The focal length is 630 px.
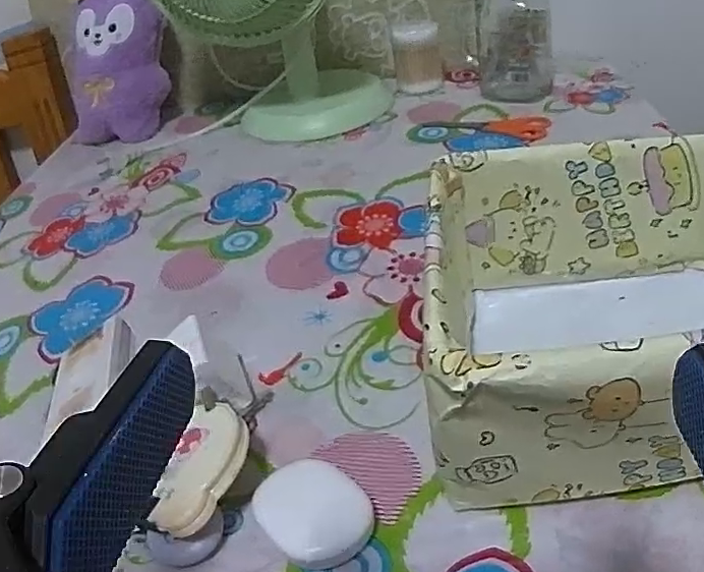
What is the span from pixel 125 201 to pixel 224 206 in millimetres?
120

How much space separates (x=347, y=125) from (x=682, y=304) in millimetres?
406

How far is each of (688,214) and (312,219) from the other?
0.285m

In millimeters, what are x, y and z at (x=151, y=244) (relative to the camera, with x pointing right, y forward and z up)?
(-167, 502, 30)

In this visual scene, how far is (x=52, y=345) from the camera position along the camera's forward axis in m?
0.411

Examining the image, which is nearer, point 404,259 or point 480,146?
point 404,259

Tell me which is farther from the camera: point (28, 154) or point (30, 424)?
point (28, 154)

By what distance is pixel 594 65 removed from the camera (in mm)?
688

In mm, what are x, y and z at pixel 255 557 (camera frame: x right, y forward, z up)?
(-46, 264, -123)

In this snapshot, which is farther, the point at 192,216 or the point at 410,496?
the point at 192,216

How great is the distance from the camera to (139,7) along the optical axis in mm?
664

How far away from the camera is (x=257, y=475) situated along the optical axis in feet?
0.990

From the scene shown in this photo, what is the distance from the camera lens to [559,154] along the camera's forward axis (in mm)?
311

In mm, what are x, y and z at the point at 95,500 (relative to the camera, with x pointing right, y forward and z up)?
(-35, 78, -30)

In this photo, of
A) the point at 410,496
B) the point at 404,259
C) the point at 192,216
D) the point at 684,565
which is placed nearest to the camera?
the point at 684,565

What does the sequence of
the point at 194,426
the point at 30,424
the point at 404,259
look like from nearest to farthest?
1. the point at 194,426
2. the point at 30,424
3. the point at 404,259

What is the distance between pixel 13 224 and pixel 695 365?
2.083 feet

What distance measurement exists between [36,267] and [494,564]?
0.444m

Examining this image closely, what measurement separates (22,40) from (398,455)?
0.737 m

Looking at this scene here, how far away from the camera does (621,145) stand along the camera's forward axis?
0.305 metres

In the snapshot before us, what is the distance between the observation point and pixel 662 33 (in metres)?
0.694

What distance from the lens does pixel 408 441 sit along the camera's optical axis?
1.001 ft

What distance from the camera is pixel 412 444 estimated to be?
0.304 meters
